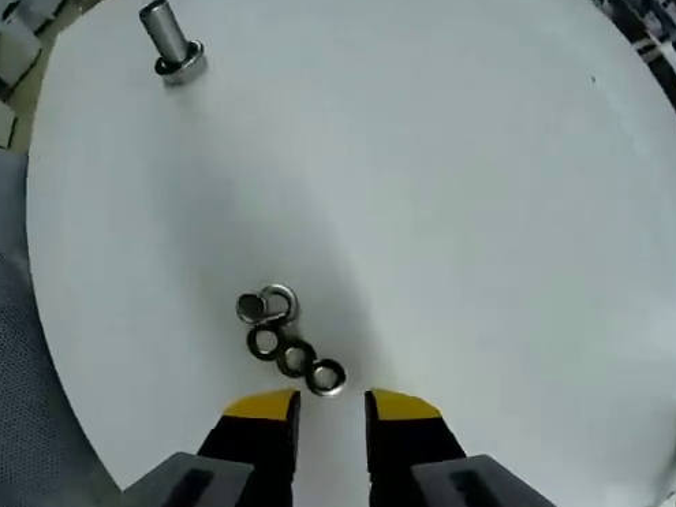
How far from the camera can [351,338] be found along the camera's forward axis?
13.4 centimetres

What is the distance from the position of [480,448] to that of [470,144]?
18.3cm

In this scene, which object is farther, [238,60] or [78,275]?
[238,60]

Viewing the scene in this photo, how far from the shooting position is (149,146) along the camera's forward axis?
145 millimetres

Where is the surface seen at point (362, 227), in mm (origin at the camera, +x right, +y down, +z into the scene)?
(12, -13, 143)

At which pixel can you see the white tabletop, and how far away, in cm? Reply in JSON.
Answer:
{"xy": [437, 183], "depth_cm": 15.0}

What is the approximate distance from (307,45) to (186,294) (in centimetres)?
17.9

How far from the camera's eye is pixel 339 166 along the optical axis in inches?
5.82

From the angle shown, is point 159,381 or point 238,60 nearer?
point 159,381

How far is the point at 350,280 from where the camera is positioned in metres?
0.14

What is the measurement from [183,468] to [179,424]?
96 millimetres

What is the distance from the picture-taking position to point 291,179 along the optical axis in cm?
14.5

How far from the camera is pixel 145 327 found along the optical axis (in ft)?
0.42

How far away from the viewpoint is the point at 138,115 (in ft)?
0.49

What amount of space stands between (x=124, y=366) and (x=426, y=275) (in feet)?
0.58

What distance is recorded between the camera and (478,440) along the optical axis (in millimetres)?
127

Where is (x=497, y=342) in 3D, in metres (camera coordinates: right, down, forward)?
(0.089, 0.048, 0.137)

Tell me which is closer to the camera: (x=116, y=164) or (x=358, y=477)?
(x=358, y=477)
